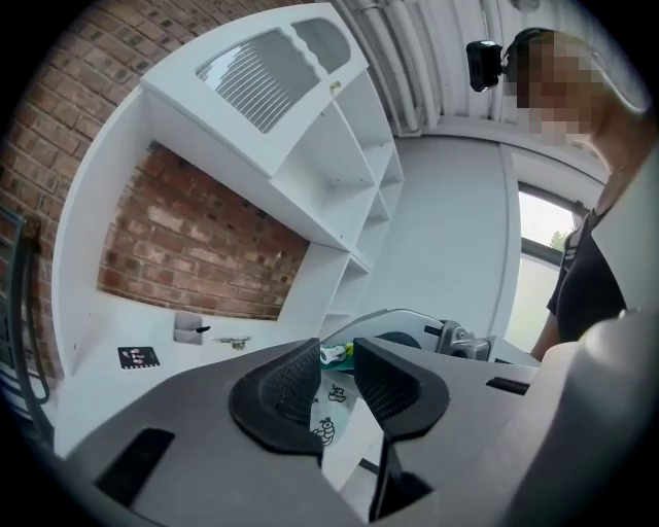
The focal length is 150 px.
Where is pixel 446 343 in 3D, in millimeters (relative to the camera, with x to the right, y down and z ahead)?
(94, 69, 105)

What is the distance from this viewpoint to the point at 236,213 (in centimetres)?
50.4

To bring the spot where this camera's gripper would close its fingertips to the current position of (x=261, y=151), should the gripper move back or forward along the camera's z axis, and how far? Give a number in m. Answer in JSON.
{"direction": "forward", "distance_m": 0.123}

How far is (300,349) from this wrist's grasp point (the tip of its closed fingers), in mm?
36

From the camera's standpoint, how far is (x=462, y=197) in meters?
0.839

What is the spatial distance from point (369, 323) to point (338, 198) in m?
0.679

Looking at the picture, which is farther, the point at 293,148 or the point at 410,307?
the point at 410,307

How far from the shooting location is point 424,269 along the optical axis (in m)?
0.832

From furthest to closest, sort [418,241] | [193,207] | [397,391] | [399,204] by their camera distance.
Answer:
[399,204] > [418,241] > [193,207] > [397,391]

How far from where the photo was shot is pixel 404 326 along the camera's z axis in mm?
122

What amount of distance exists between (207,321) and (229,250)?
0.267m

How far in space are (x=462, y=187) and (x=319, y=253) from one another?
3.607ft

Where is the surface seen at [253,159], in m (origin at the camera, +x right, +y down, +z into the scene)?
(-0.142, -0.182, 0.229)

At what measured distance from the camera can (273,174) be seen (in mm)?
266

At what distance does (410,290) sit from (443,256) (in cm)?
28.3

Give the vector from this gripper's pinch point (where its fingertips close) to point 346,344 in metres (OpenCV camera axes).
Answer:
(0.002, 0.011, 0.002)

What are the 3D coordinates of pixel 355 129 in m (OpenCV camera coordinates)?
(0.110, -0.677, 0.651)

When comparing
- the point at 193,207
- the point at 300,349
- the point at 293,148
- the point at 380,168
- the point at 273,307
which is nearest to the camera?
the point at 300,349

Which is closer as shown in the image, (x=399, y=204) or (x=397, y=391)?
(x=397, y=391)

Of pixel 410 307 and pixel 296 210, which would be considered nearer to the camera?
pixel 296 210

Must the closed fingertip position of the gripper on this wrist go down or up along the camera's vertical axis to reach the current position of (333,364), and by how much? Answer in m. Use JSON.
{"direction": "down", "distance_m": 0.024}

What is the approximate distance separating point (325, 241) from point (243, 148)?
1.407ft

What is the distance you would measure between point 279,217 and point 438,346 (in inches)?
22.29

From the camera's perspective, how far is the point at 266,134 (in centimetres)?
22.7

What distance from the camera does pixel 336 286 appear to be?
0.596 m

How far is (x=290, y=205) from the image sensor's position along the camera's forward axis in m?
0.369

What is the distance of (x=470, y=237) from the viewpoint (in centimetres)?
75.9
